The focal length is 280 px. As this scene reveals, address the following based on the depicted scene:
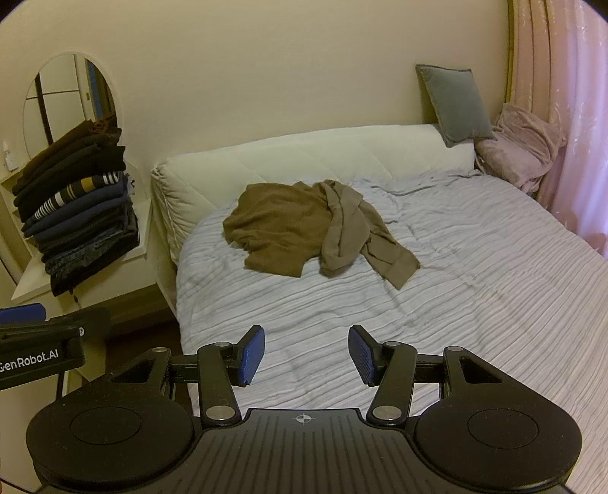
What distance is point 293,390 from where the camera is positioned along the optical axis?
1.634ft

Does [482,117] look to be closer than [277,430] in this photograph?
No

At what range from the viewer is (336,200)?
0.71m

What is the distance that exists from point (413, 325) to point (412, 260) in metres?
0.18

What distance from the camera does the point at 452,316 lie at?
600mm

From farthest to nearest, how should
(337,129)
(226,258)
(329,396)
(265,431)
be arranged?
1. (337,129)
2. (226,258)
3. (329,396)
4. (265,431)

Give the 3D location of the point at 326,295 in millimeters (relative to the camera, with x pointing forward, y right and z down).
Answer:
(617, 58, 71)

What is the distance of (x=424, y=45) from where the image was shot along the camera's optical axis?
93.4 centimetres

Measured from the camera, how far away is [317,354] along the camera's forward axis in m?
0.54

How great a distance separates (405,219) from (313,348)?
51.3cm

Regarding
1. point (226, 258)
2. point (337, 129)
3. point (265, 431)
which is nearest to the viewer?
point (265, 431)

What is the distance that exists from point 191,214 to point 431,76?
3.900ft

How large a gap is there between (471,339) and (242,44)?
1.13 meters

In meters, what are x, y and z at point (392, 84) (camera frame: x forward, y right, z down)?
(1.021, 0.409, -0.798)

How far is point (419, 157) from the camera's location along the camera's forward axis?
1.06 meters

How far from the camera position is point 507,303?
0.60 m

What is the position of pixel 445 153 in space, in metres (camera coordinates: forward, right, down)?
(1.106, 0.669, -0.508)

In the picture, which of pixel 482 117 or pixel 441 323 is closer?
pixel 441 323

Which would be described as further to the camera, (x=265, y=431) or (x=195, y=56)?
(x=195, y=56)

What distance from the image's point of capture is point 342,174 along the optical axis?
3.163ft

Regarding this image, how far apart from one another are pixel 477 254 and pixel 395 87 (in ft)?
2.72

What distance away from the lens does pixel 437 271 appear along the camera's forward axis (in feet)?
2.27

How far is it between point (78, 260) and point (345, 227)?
751mm
